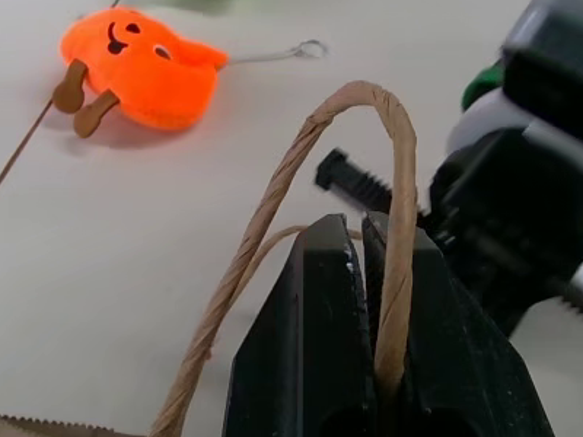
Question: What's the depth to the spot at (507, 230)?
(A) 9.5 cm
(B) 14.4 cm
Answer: (B)

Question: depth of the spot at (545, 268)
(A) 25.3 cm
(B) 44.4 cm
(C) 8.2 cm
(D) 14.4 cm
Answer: (D)

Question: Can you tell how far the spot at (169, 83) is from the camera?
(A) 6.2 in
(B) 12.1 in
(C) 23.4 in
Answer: (B)

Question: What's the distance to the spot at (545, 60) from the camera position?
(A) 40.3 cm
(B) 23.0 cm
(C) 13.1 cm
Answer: (C)

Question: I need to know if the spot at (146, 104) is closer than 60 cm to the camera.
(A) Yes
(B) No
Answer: (A)

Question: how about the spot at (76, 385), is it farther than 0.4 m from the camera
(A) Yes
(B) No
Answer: (B)

